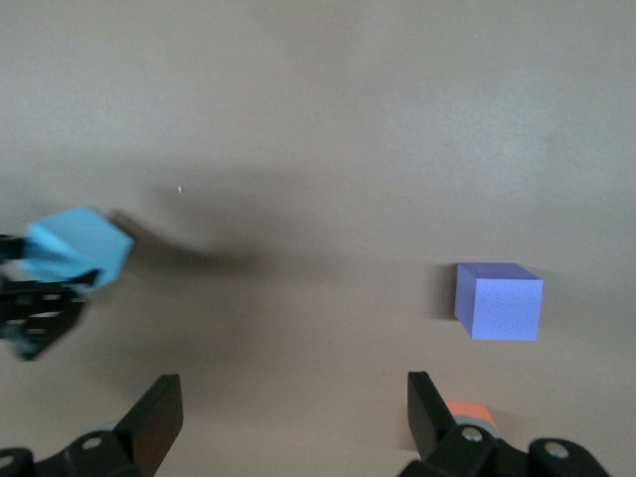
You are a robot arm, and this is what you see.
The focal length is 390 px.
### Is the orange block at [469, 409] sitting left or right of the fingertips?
right

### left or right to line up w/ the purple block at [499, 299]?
right

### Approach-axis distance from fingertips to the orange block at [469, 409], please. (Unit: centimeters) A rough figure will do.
25 centimeters

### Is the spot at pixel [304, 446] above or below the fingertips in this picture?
below

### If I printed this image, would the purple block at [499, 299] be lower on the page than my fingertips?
no

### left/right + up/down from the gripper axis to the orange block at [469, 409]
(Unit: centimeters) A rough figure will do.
18 centimeters to the right and 16 centimeters down

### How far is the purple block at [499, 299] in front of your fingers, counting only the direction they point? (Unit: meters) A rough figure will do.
0.18 meters

